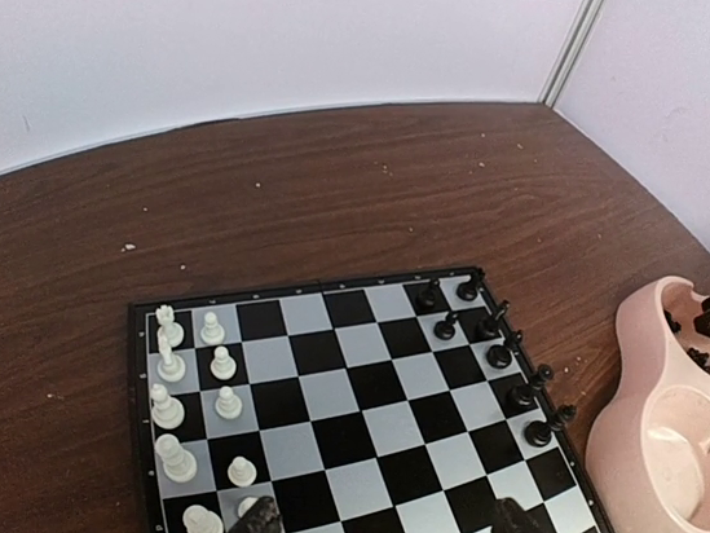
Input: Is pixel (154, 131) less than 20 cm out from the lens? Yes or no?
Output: No.
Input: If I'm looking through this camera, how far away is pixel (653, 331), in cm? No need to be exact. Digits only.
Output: 32
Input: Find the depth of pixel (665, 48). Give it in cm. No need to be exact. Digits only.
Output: 56
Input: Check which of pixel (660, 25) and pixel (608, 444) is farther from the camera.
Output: pixel (660, 25)
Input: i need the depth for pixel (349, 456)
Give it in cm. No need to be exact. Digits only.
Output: 24
